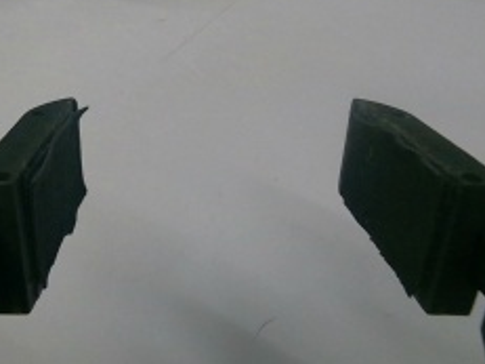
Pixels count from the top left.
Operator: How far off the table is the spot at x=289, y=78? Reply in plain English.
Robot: It's 0 millimeters up.
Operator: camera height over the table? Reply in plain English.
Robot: It's 130 millimeters up.
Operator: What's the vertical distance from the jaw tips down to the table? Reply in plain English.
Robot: The tips are 53 millimeters up.
